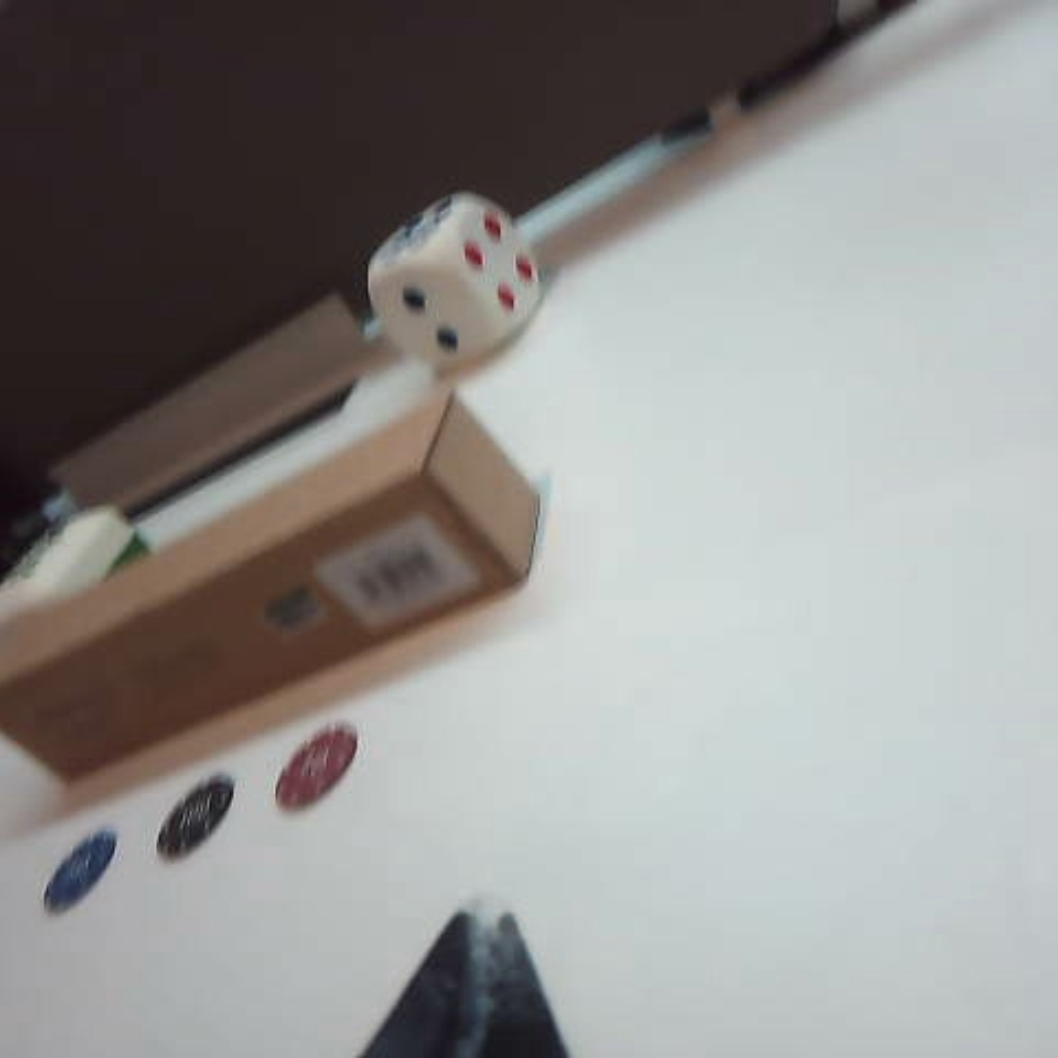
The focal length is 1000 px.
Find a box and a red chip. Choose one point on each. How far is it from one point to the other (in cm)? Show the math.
Box: at (411, 527), depth ~ 38.9 cm
Red chip: at (322, 761), depth ~ 38.9 cm
Difference in the image plane ~ 9.7 cm
Depth difference = 38.9 - 38.9 = 0.0 cm
Straight-line distance = sqrt(difference in the image plane**2 + depth difference**2) = sqrt(9.7**2 + 0.0**2) = 9.7 cm
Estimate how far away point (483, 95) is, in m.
0.695
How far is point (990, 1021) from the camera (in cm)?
18.8
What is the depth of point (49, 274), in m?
0.821
